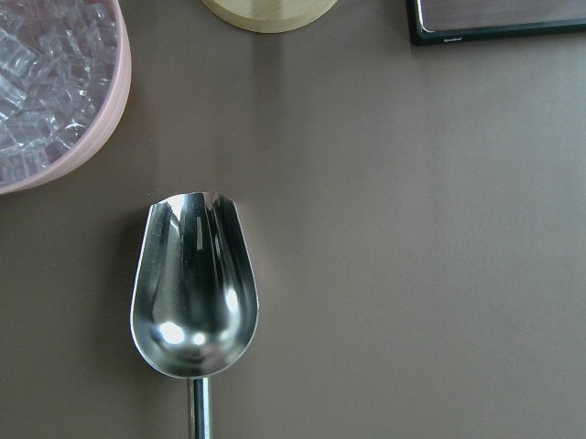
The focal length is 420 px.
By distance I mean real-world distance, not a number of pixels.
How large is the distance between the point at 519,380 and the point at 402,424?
0.108 m

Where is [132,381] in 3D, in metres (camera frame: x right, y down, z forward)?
(-0.136, 0.138, 0.357)

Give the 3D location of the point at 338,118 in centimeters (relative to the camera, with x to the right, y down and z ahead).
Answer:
(3.8, -8.7, 36.9)

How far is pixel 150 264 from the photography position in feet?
1.097

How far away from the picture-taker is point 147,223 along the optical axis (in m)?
0.339

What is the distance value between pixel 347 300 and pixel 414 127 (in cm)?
16.1

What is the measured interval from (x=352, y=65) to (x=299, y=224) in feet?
0.482

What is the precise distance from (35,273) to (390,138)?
0.325 m

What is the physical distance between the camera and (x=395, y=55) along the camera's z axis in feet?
1.219

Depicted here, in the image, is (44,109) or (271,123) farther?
(271,123)

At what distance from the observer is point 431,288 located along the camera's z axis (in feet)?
1.199

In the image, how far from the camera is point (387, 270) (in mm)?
365

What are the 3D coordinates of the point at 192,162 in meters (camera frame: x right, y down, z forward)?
(-0.087, -0.048, 0.364)

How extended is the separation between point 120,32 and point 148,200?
13.9cm

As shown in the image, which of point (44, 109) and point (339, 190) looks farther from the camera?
point (339, 190)

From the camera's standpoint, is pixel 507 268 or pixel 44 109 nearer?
pixel 44 109

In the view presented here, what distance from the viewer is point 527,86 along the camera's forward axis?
0.373m

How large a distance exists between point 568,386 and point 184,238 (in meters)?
0.352

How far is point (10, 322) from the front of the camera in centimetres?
35.7

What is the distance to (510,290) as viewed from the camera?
367 millimetres

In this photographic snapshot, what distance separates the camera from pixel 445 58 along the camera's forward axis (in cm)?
37.2
